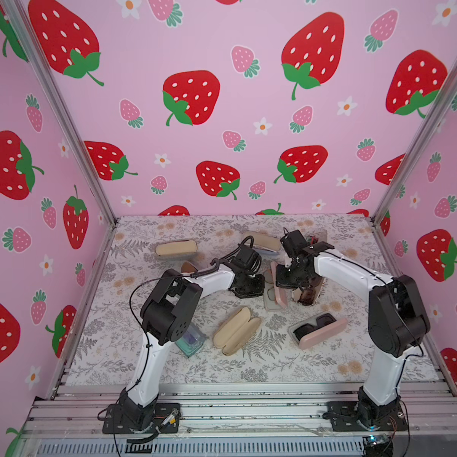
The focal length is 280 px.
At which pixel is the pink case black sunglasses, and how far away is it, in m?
(306, 333), 0.820 m
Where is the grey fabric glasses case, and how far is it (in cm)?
(181, 250), 111.0 cm
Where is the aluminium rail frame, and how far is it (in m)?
(69, 421), 0.762 m
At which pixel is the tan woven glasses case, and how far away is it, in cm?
(239, 328), 91.3 cm
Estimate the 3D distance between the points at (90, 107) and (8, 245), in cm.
49.4
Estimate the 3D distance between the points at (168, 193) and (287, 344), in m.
0.756
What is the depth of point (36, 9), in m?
0.711
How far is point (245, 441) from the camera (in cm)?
72.3
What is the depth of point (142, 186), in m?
1.140
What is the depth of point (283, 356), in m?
0.863
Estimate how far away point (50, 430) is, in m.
0.738
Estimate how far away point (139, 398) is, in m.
0.629
